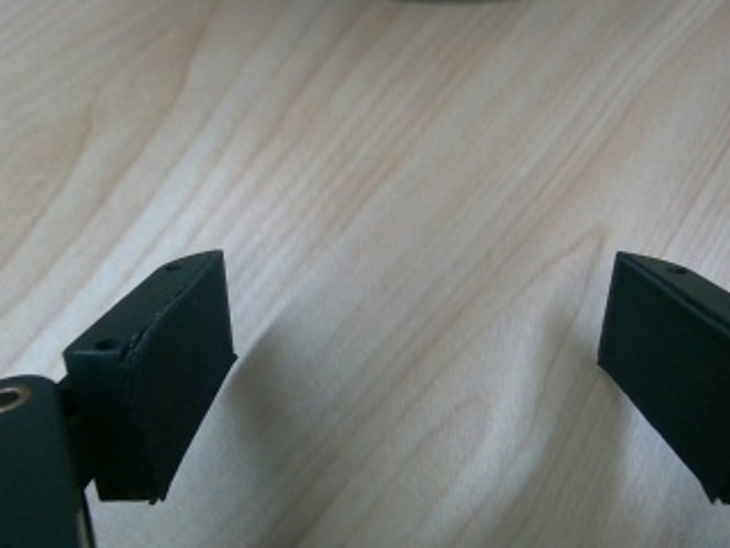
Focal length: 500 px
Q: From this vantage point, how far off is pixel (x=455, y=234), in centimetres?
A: 11.7 centimetres
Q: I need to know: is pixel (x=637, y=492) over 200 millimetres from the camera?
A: No
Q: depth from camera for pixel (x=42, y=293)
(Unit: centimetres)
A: 11.7 centimetres
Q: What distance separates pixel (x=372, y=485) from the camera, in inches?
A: 3.8 inches
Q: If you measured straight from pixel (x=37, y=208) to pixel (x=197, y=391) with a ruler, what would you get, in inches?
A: 3.1 inches
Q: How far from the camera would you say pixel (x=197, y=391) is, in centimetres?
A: 8.2 centimetres
